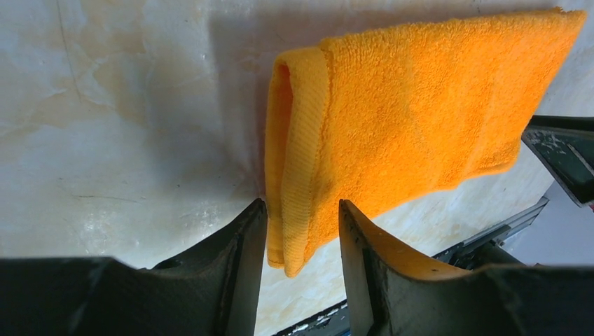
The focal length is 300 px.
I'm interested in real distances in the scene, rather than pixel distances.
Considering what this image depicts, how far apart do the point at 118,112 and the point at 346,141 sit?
0.290 feet

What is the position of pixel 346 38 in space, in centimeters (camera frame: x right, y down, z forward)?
(1.6, -4.8, 11.1)

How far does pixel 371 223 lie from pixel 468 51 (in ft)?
0.35

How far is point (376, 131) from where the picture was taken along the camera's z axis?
145 mm

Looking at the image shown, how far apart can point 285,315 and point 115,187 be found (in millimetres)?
183

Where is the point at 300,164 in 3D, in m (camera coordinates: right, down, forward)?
(0.000, -0.001, 0.124)

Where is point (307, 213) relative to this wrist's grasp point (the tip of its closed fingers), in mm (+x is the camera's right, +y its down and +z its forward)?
(3, 2, -6)

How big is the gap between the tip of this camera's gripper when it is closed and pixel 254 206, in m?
0.03

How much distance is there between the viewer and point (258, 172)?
145 millimetres

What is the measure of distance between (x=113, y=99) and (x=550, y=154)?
0.33 meters

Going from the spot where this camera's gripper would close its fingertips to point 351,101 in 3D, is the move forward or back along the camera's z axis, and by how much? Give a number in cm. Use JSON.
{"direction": "back", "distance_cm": 2.6}

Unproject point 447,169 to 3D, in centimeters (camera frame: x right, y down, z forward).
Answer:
(10.6, 0.1, 21.9)

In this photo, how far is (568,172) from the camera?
261mm

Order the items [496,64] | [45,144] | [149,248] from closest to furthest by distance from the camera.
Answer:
1. [45,144]
2. [149,248]
3. [496,64]

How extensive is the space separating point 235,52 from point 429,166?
0.15m

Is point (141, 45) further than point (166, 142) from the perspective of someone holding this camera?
No

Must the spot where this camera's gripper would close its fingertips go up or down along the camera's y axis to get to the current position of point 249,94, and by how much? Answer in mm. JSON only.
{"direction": "up", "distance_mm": 49}

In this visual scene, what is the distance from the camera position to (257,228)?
11.7cm

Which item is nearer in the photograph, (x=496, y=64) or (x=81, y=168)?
(x=81, y=168)

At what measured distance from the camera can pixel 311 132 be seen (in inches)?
4.56

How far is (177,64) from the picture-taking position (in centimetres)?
9.9

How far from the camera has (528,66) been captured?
0.648ft

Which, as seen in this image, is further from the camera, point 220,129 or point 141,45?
point 220,129

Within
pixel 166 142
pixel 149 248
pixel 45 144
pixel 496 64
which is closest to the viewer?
pixel 45 144

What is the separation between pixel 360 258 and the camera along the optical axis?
0.298 ft

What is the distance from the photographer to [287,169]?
12.6 cm
